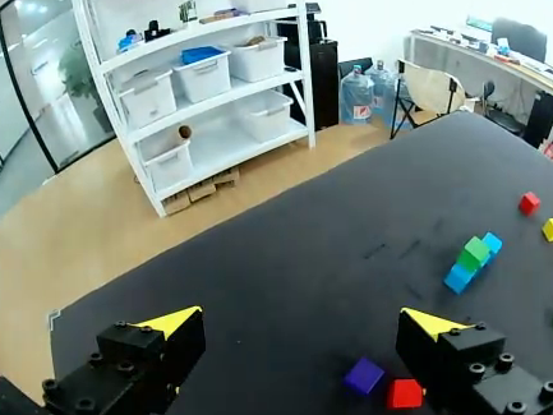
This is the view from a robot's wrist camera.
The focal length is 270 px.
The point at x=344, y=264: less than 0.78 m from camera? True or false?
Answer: True.
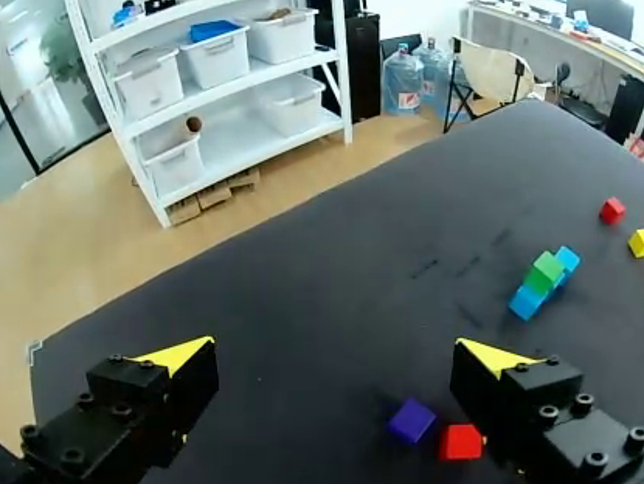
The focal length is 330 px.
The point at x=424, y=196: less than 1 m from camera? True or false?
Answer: True.
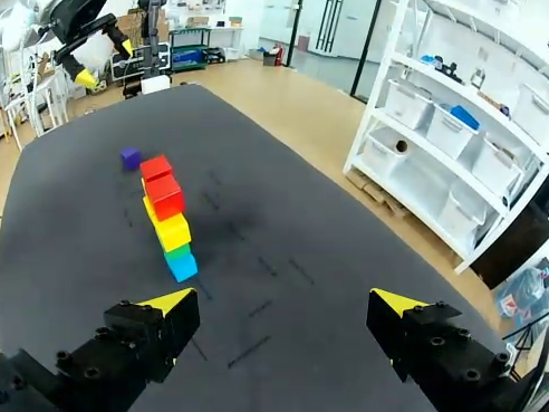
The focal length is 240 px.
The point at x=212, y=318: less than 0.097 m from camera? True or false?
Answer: False.
